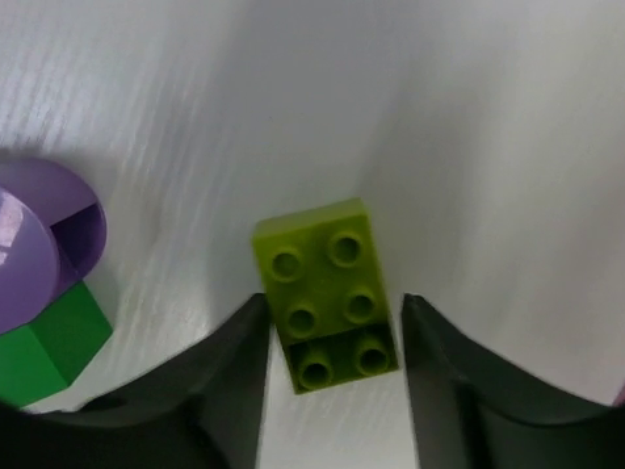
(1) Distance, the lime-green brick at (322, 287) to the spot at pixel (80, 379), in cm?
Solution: 8.4 cm
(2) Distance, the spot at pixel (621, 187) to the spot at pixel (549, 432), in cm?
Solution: 12.6 cm
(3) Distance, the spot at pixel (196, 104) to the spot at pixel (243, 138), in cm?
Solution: 1.5 cm
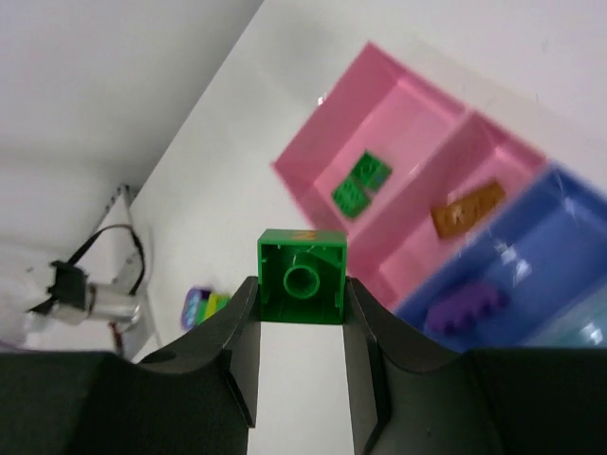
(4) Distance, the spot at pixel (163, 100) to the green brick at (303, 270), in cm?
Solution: 80.0 cm
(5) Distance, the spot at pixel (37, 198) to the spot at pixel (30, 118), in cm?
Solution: 20.0 cm
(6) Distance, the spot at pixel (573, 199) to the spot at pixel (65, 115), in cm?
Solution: 86.5 cm
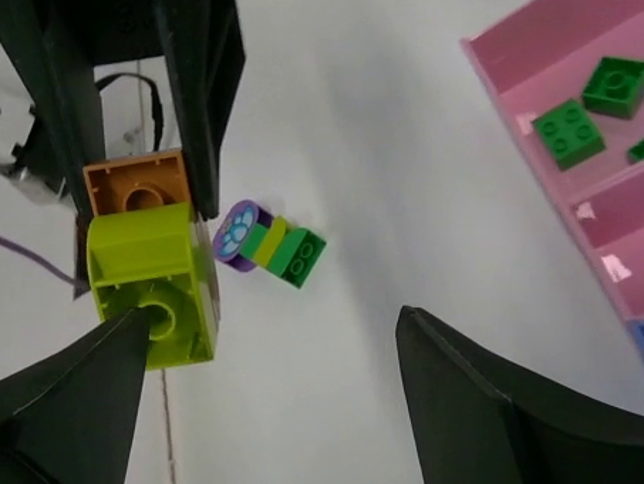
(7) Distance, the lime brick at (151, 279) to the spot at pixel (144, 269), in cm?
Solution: 0.8 cm
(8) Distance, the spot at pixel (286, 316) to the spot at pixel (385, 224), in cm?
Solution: 11.5 cm
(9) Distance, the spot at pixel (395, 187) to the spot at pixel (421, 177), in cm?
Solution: 2.3 cm
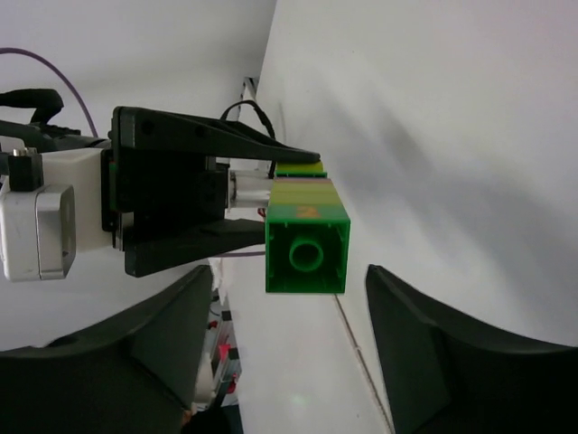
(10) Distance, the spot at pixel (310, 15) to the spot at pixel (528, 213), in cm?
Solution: 43.1 cm
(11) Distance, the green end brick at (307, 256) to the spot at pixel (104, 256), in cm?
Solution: 121.7 cm
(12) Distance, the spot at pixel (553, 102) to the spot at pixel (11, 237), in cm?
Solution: 29.3 cm
